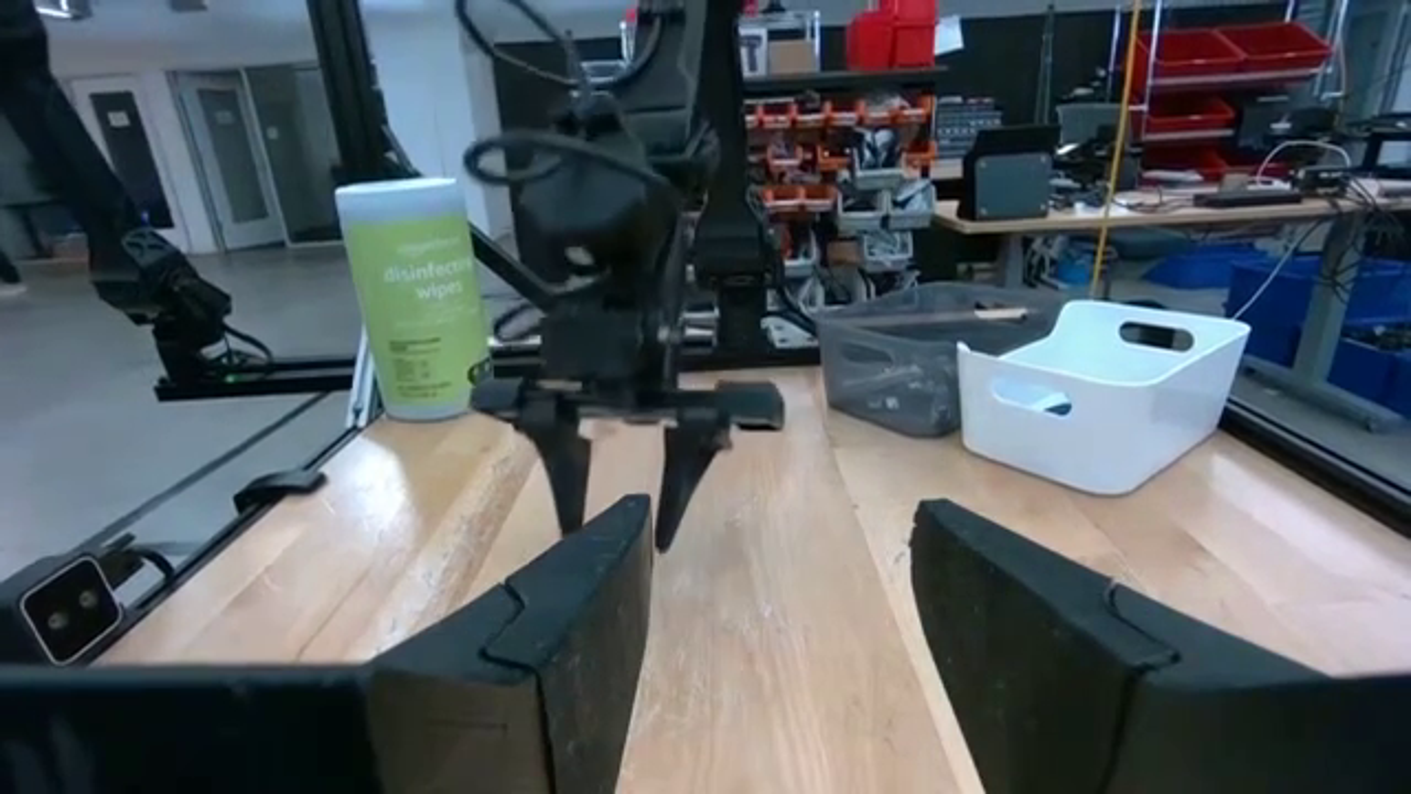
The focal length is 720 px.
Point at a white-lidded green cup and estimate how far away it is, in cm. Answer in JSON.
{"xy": [400, 217], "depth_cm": 58.8}
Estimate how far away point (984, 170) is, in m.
2.245
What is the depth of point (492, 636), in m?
0.064
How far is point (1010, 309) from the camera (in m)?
0.665
